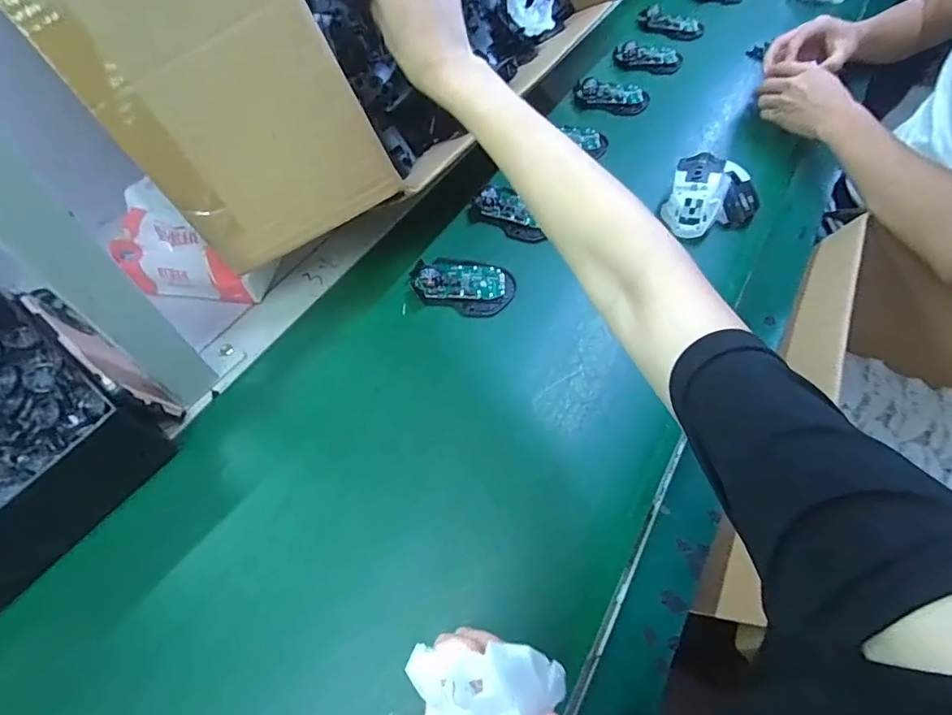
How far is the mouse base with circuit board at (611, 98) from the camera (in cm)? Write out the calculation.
Opposite edges: (573, 90), (649, 103)
True span ≈ 11.9 cm
Span in the image = √((649 - 573)² + (103 - 90)²) = 77 px
Focal length ≈ 470 px
Distance from the camera = focal length · true span / span in the image = 470 · 11.9 / 77 = 72.6 cm
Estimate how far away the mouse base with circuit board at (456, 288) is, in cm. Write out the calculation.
Opposite edges: (409, 276), (514, 295)
True span ≈ 12.3 cm
Span in the image = √((514 - 409)² + (295 - 276)²) = 107 px
Distance from the camera = focal length · true span / span in the image = 470 · 12.3 / 107 = 54.0 cm
